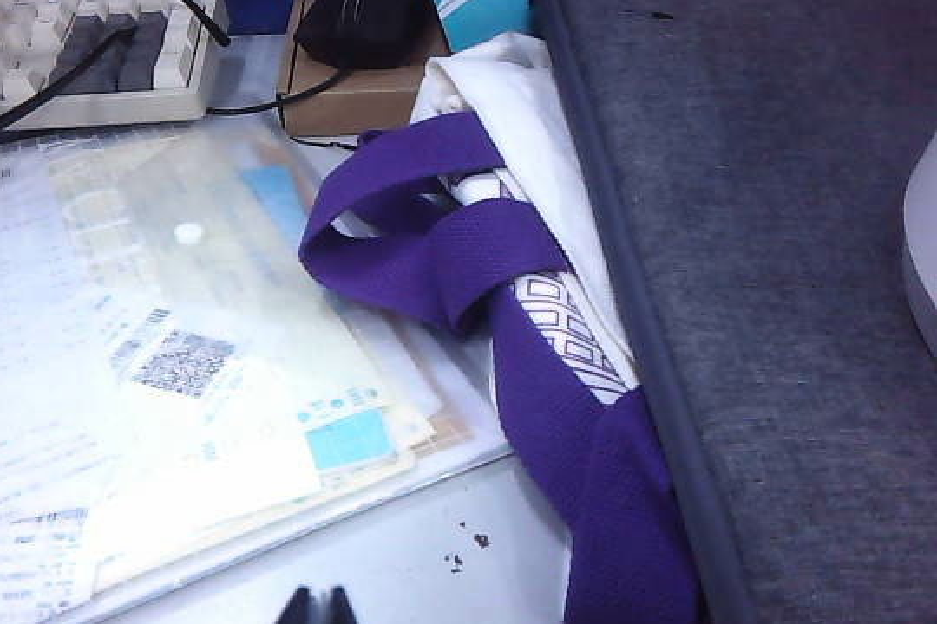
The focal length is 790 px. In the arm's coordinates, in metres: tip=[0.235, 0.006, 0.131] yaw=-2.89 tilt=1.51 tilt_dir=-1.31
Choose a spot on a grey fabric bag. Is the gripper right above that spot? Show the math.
Grey fabric bag: at (764, 219)
Going straight down, the gripper lands: below the image
Gap right in the image ≈ 0.119 m
Gap up in the image ≈ 0.161 m
Image right, in the arm's axes = (cos(yaw), sin(yaw)) = (cos(-2.89), sin(-2.89)) = (-0.969, -0.249)
Image up, in the arm's axes = (-sin(yaw), cos(yaw)) = (0.249, -0.969)
Move = gap right · image right + gap up · image up = 0.119 · (-0.969, -0.249) + 0.161 · (0.249, -0.969) = (-0.075, -0.186) m
New position = tip + move = (0.235, 0.006) + (-0.075, -0.186) = (0.160, -0.180) m
Distance to move = √((-0.075)² + (-0.186)²) = 0.201 m
Lined up (within 0.02 m)? 0.201 ≥ 0.02, so no
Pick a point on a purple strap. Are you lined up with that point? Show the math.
Purple strap: at (521, 340)
Going straight down, the gripper lands: below the image
Gap right in the image ≈ 0.043 m
Gap up in the image ≈ 0.138 m
Image right, in the arm's axes = (cos(yaw), sin(yaw)) = (cos(-2.89), sin(-2.89)) = (-0.969, -0.249)
Image up, in the arm's axes = (-sin(yaw), cos(yaw)) = (0.249, -0.969)
Move = gap right · image right + gap up · image up = 0.043 · (-0.969, -0.249) + 0.138 · (0.249, -0.969) = (-0.007, -0.144) m
New position = tip + move = (0.235, 0.006) + (-0.007, -0.144) = (0.228, -0.138) m
Distance to move = √((-0.007)² + (-0.144)²) = 0.144 m
Lined up (within 0.02 m)? 0.144 ≥ 0.02, so no
